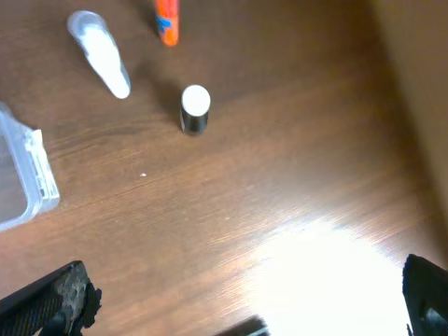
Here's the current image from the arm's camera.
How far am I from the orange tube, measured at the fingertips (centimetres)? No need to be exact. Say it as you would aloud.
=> thirty-nine centimetres
